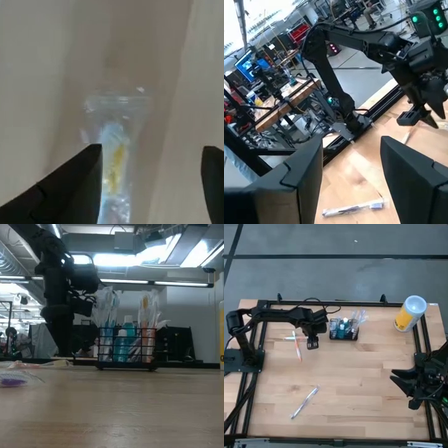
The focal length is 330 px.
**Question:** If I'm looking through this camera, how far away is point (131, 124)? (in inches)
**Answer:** 5.8

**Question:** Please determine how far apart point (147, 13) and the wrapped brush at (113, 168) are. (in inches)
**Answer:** 2.8

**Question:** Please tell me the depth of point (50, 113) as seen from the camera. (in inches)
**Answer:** 5.9

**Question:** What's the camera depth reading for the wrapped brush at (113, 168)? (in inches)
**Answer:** 6.0

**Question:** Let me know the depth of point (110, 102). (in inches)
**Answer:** 5.8

